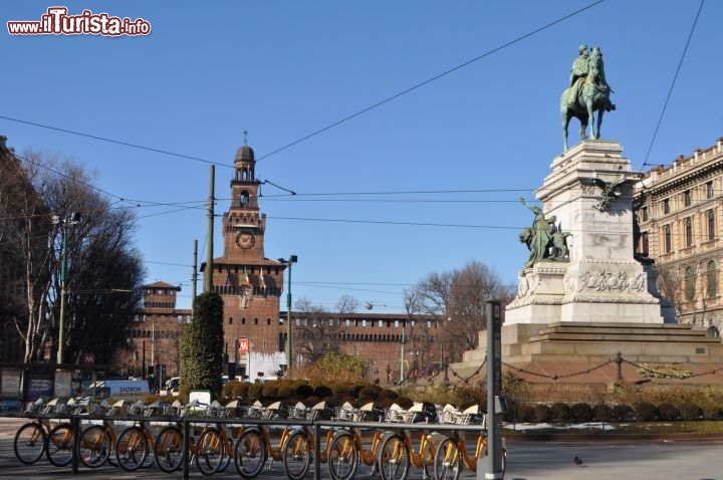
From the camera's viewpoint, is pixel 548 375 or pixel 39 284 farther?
pixel 39 284

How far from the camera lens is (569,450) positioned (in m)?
21.7

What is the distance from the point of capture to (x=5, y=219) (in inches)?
1909

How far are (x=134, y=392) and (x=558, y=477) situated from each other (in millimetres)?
24232

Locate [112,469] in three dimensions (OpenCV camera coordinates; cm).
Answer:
(-428, 395, 1733)

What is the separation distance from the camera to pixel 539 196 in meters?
41.2

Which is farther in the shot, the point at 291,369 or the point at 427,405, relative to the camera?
the point at 291,369

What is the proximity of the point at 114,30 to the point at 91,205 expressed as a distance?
27.1 metres

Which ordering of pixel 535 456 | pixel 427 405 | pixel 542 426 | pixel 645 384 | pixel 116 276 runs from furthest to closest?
pixel 116 276, pixel 645 384, pixel 542 426, pixel 535 456, pixel 427 405

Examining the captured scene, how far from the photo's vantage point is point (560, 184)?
38.9 meters

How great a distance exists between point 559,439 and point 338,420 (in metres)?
10.2

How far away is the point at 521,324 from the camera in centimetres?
3772

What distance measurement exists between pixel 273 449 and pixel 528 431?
32.1 feet

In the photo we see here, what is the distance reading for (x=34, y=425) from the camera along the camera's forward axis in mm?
18688

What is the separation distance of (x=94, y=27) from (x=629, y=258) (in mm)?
20971

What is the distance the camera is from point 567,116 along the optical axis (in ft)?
134

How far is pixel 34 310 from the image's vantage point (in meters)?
52.6

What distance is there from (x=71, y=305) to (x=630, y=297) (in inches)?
1388

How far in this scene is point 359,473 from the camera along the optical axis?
16.8 metres

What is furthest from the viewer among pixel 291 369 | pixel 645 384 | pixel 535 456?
pixel 291 369

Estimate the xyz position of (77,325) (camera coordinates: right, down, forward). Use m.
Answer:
(-17.40, 5.27, 61.69)

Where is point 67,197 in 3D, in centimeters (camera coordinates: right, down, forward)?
(-1539, -224, 5269)

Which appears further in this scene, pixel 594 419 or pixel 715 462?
pixel 594 419
